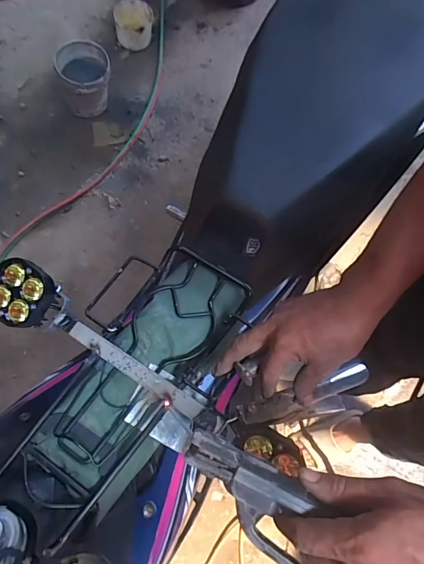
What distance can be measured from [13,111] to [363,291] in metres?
1.630

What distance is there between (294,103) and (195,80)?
127.6 cm

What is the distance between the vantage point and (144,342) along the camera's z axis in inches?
18.24

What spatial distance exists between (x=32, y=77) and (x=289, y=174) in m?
1.424

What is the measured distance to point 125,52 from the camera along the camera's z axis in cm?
172.3

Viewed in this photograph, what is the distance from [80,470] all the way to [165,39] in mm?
1842

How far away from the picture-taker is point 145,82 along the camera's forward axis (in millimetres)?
1693

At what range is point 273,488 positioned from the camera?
28.8 cm

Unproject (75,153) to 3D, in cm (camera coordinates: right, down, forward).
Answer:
(-54.1, -49.9, 154.0)

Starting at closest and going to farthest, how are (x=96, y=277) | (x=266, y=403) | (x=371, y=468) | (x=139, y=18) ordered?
(x=266, y=403), (x=371, y=468), (x=96, y=277), (x=139, y=18)

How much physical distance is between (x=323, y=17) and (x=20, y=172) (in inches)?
50.12

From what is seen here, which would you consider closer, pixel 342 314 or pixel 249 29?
pixel 342 314

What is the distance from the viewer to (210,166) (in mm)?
619

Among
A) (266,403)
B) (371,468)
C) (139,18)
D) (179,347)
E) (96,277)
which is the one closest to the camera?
(266,403)

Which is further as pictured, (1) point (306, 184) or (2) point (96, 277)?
(2) point (96, 277)

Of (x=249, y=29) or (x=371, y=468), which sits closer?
(x=371, y=468)

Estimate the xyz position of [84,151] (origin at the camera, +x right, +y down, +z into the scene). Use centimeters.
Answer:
(-51.0, -50.9, 155.4)

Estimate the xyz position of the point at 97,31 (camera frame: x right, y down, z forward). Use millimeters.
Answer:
(-493, -1046, 1711)

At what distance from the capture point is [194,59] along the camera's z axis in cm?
173.7

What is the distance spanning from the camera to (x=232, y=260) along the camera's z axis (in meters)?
0.543

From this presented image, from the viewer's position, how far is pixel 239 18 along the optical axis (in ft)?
6.047

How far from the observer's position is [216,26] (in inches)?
70.95

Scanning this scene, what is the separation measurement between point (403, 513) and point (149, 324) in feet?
1.020
